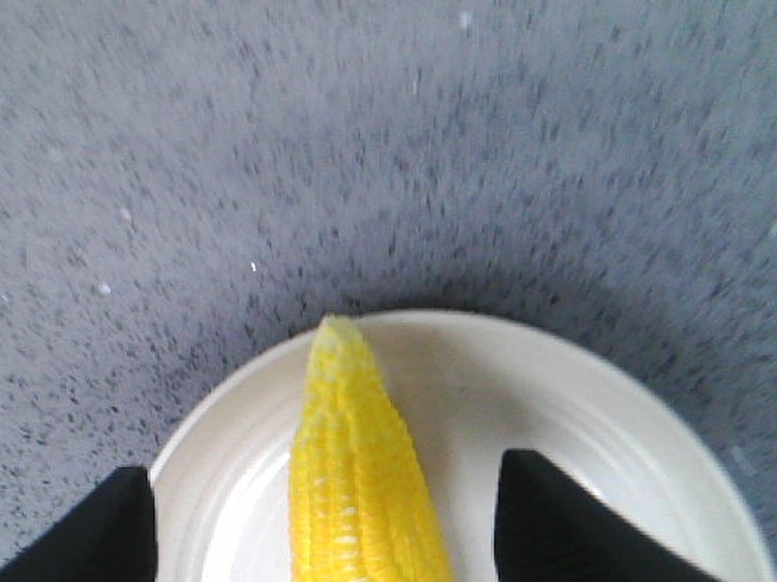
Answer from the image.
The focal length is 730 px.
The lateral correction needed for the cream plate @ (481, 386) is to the right.
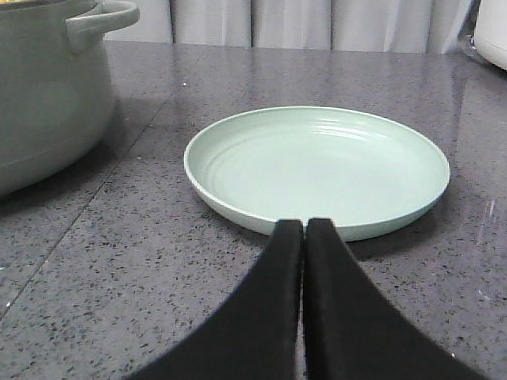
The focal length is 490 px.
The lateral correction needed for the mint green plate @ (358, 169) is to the right.
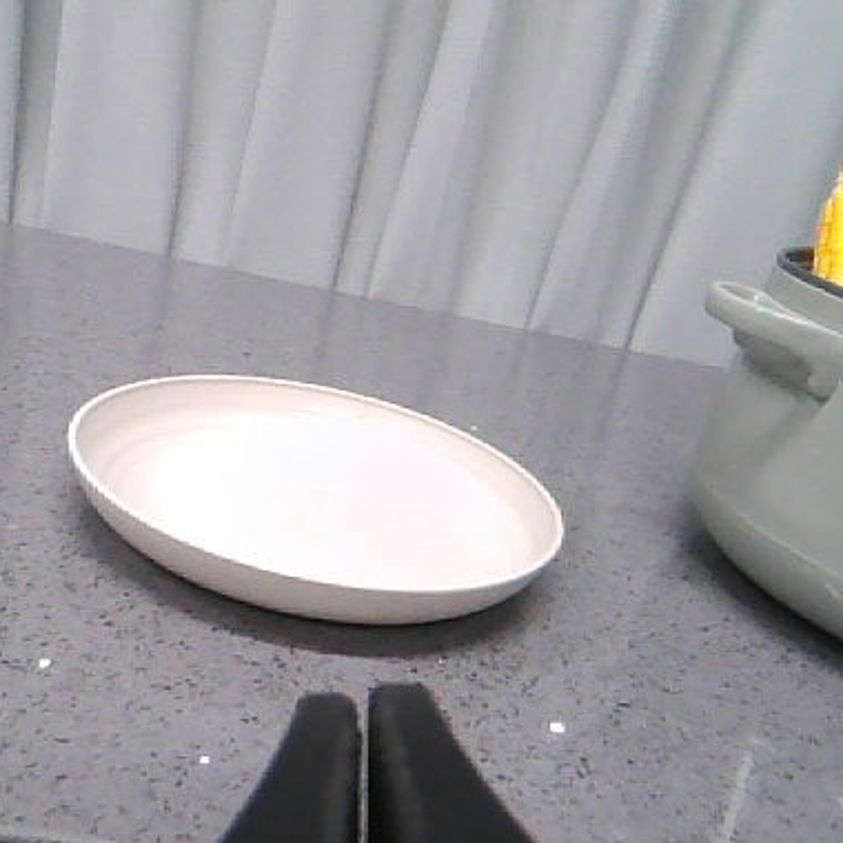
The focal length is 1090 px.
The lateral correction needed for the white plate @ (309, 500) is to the left.
